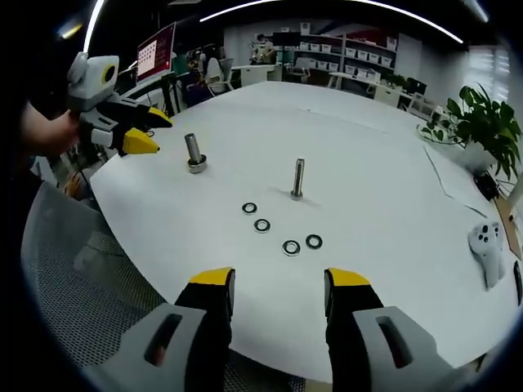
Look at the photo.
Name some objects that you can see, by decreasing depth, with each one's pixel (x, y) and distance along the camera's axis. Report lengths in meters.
- white storage bin: [333, 66], 3.816 m
- white storage bin: [350, 70], 3.641 m
- white office chair: [225, 64], 1.840 m
- metal bolt: [296, 192], 0.231 m
- metal washer: [248, 208], 0.225 m

